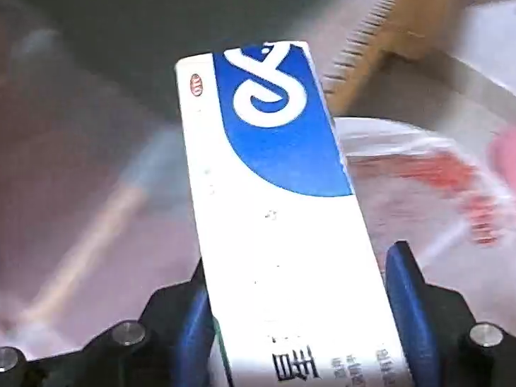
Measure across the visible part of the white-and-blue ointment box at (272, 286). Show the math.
Physical size ≈ 3.9 cm
Edges: (210, 302), (375, 260)
Apparent size = √((375 - 210)² + (302 - 260)²) = 170 px
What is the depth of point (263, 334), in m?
0.089
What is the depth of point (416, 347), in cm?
8.2
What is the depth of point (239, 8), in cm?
53.7
